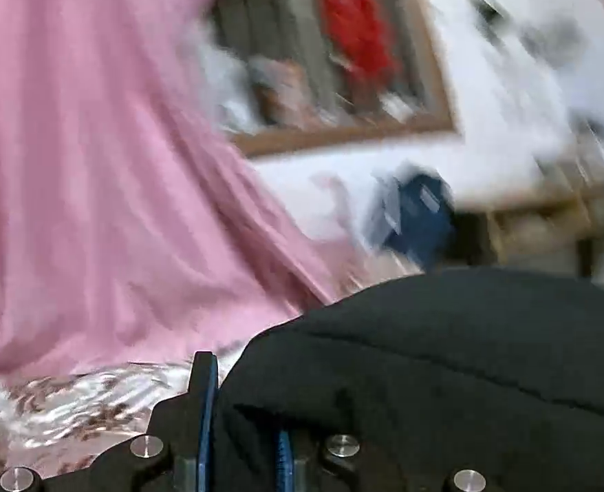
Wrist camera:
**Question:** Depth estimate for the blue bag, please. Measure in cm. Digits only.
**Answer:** 114.1

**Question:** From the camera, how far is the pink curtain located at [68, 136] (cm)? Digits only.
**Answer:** 92.8

